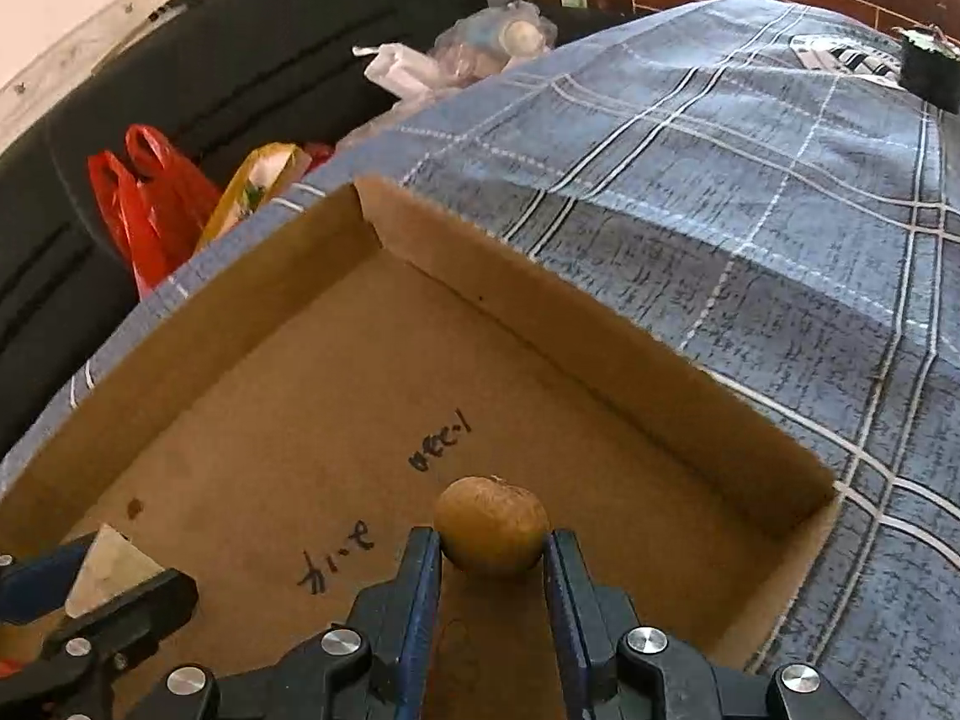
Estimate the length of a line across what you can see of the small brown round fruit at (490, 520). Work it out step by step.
Real size ~ 2.4 cm
Endpoints: (470, 572), (507, 481)
Apparent size = sqrt((507 - 470)**2 + (572 - 481)**2) = 98 px
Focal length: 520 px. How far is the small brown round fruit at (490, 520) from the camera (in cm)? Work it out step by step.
Depth = focal length * real size / apparent size = 520 * 2.4 / 98 = 12.7 cm
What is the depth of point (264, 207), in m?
0.253
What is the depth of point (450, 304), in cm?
19.1
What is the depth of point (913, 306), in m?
0.150
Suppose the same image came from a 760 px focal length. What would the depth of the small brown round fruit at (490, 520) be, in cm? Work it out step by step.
Depth = focal length * real size / apparent size = 760 * 2.4 / 98 = 18.6 cm
